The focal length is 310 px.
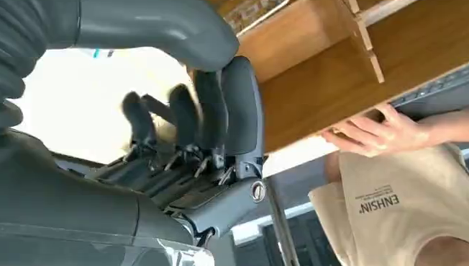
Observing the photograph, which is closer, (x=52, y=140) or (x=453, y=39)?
(x=453, y=39)

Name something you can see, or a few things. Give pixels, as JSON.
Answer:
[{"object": "card", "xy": [254, 0]}]

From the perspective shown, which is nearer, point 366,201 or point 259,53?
point 259,53

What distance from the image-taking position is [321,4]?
0.214 metres

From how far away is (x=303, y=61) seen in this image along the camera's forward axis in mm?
245

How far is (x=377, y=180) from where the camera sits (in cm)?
75.2

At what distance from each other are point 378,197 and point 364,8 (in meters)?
0.658

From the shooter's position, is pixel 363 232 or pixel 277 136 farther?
pixel 363 232

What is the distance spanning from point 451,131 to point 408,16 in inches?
15.43

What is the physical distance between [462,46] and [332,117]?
89 millimetres

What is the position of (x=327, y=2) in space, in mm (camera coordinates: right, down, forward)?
(65, -90, 213)

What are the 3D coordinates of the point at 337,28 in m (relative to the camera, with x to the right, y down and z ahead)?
(0.076, -0.077, 0.228)

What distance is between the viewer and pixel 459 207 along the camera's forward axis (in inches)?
25.36

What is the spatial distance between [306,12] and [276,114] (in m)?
0.075

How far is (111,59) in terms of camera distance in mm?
307

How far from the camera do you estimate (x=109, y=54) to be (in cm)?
26.2

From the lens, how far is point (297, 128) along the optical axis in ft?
0.733

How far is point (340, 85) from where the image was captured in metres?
0.221
